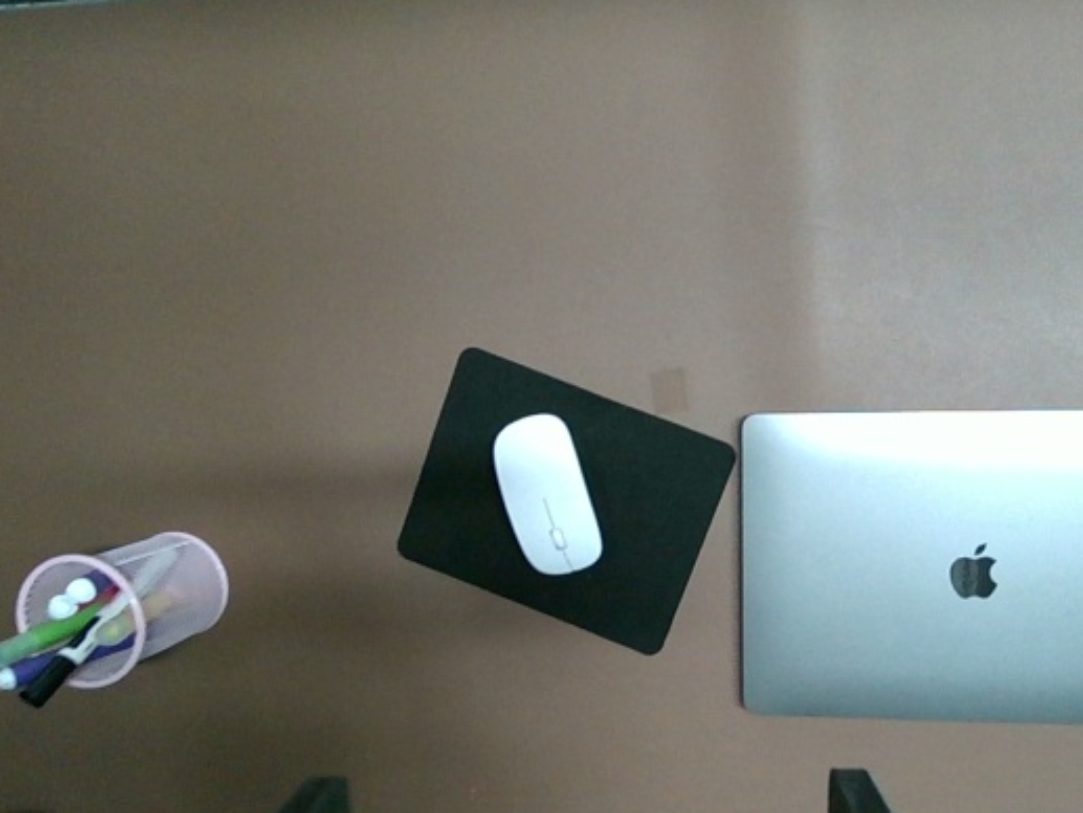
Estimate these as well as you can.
1. If this shot were printed on clear film and looked at from the back, would the white mouse at 547,503 appear on the left or right of the silver-grey laptop at 966,566?
right
2. Would a sleeve tailored to the silver-grey laptop at 966,566 be too loose on the white mouse at 547,503?
yes
3. Packing a shelf left to right in the order shown in the photo, does the white mouse at 547,503 go in after or before the silver-grey laptop at 966,566?
before
4. Shooting from very close at one fixed distance, which of the white mouse at 547,503 or the silver-grey laptop at 966,566 would need more photos stitched together to cover all of it?
the silver-grey laptop
